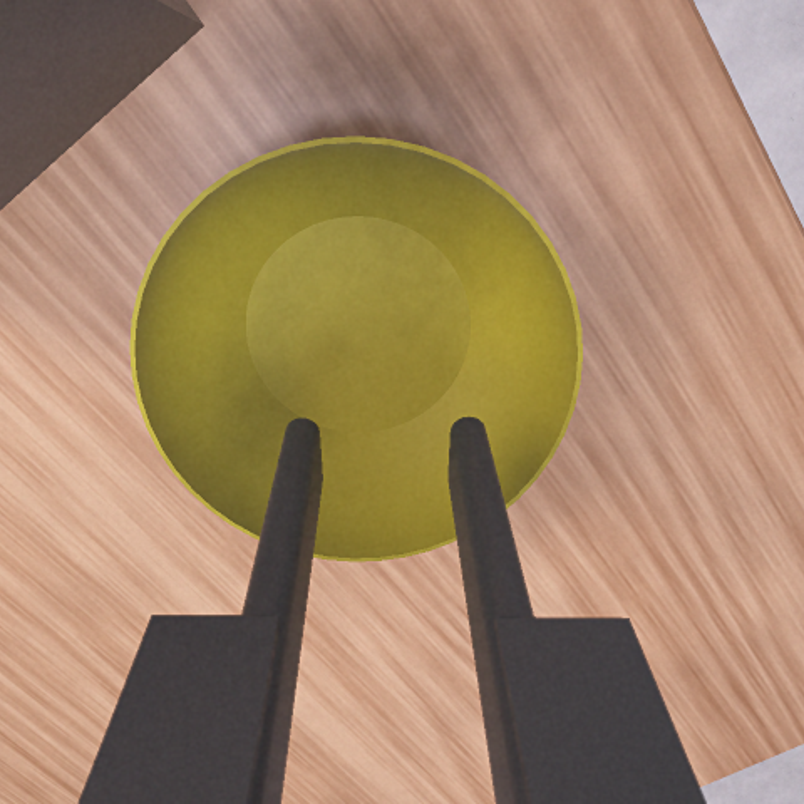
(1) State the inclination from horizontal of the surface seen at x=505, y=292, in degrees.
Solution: 51
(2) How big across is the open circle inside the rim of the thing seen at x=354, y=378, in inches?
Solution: 4.5
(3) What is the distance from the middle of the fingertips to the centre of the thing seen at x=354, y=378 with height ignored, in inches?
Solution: 0.3
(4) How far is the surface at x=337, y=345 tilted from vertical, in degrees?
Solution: 90
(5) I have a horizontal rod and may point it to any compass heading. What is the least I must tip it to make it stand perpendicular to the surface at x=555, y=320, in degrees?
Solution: 17
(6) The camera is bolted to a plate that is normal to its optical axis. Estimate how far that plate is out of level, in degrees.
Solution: 24
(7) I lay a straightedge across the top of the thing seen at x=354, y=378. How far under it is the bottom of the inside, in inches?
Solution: 1.6
